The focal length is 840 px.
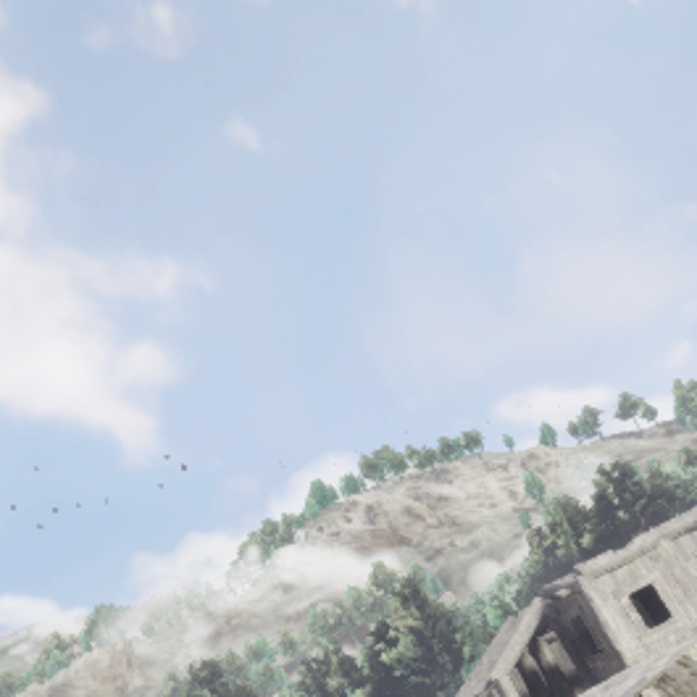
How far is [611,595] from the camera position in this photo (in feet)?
60.7

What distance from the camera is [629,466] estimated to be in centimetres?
7363

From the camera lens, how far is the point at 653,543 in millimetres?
19191

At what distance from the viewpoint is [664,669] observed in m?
1.11

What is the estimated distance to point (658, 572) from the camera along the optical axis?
18777mm

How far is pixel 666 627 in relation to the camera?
1804 centimetres

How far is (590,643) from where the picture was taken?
1943 cm
